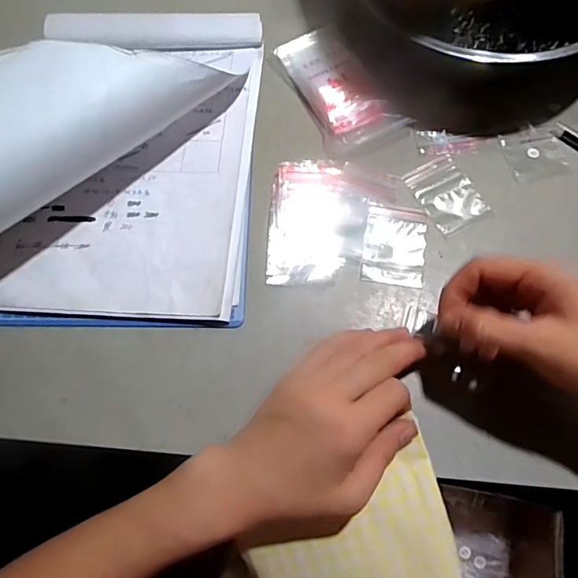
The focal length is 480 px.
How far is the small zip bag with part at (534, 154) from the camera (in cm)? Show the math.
Edges: (506, 163), (562, 147)
Physical span ~ 5.1 cm
Apparent span = sqrt((562 - 506)**2 + (163 - 147)**2) = 58 px
Depth = focal length * physical span / apparent span = 480 * 5.1 / 58 = 42.2 cm
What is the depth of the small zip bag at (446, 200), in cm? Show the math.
Edges: (424, 163), (467, 224)
Physical span ~ 6.5 cm
Apparent span = sqrt((467 - 424)**2 + (224 - 163)**2) = 75 px
Depth = focal length * physical span / apparent span = 480 * 6.5 / 75 = 41.6 cm
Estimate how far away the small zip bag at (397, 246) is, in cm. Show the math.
Edges: (394, 207), (395, 286)
Physical span ~ 6.6 cm
Apparent span = sqrt((395 - 394)**2 + (286 - 207)**2) = 79 px
Depth = focal length * physical span / apparent span = 480 * 6.6 / 79 = 40.1 cm
